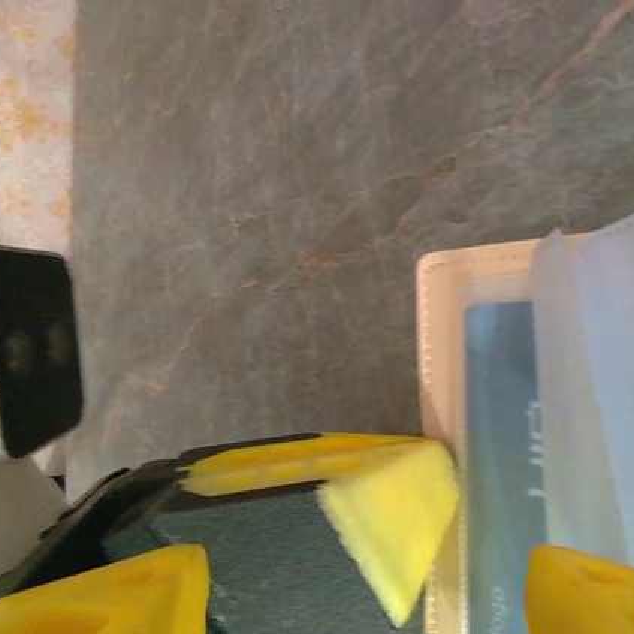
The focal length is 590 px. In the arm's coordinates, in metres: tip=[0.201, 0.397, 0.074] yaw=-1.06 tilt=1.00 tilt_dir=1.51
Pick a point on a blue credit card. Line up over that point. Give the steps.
Blue credit card: pixel (504, 440)
Where the gripper would land: (546, 524)
Error right in the image ≈ -0.012 m
Error up in the image ≈ 0.016 m
Image right, in the arm's axes = (cos(yaw), sin(yaw)) = (cos(-1.06), sin(-1.06)) = (0.489, -0.872)
Image up, in the arm's axes = (-sin(yaw), cos(yaw)) = (0.872, 0.489)
Move = error right × image right + error up × image up = -0.012 × (0.489, -0.872) + 0.016 × (0.872, 0.489) = (0.008, 0.018) m
Target = tip + move = (0.201, 0.397) + (0.008, 0.018) = (0.209, 0.415) m
Length of the move = √(0.008² + 0.018²) = 0.01970 m
Lined up before moving (within 0.02 m)? 0.01970 < 0.02, so yes
